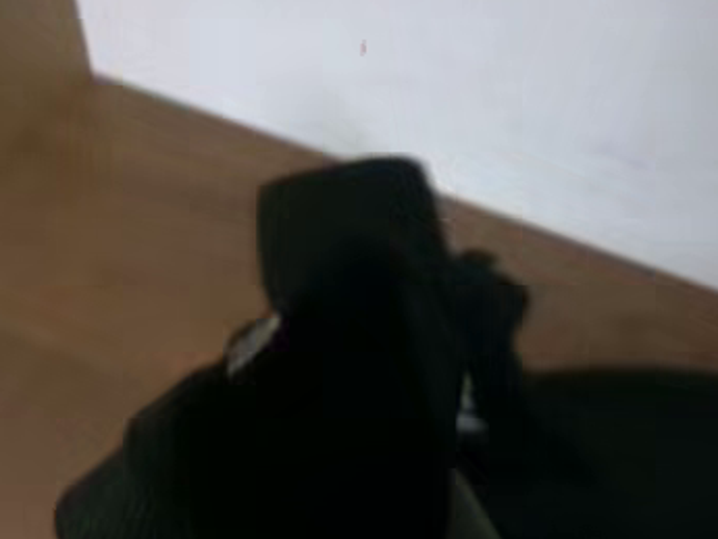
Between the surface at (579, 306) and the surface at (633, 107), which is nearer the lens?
The surface at (633, 107).
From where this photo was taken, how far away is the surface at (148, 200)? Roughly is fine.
Roughly 78 cm.
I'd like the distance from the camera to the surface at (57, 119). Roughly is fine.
Roughly 84 cm.
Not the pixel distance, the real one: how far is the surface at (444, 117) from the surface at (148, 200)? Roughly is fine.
Roughly 35 cm.
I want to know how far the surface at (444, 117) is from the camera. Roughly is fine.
Roughly 75 cm.
